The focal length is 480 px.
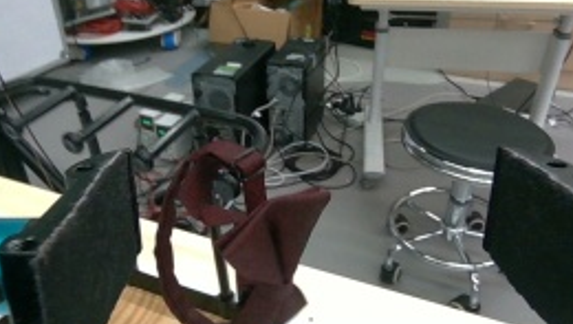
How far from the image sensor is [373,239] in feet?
4.713

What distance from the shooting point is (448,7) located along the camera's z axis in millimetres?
1232

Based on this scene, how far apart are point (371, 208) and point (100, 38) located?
6.191 feet

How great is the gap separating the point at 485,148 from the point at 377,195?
2.050 feet

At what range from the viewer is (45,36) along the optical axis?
2.217 meters

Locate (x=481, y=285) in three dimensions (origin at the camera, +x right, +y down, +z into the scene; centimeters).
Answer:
(50.1, 31.8, 126.1)

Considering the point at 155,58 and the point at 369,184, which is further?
the point at 155,58

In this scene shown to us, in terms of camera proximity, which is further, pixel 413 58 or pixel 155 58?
pixel 155 58

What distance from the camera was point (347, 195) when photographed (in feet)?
5.324

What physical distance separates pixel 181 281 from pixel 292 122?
1.399 metres

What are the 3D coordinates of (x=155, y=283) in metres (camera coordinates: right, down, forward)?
(-0.105, 0.097, 0.378)

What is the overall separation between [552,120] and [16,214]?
212.0 cm

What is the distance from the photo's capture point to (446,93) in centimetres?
228.9

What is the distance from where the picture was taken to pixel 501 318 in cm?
117.2

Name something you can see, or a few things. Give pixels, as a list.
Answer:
- dark red fabric strap (241,234)

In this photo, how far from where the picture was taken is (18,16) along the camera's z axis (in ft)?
6.757

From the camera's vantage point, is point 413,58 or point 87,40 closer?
point 413,58

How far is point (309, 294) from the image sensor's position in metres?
0.419
